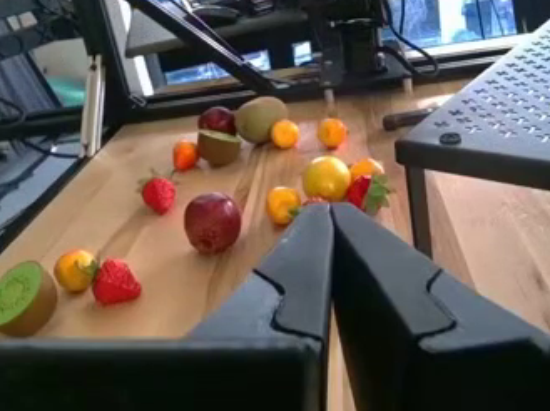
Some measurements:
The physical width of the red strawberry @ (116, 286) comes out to 29 millimetres.
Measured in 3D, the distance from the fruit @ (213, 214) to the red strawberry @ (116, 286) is 88 millimetres.
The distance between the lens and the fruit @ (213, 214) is 428 millimetres.
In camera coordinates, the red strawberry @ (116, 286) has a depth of 393 millimetres.
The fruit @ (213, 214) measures 44 millimetres across.
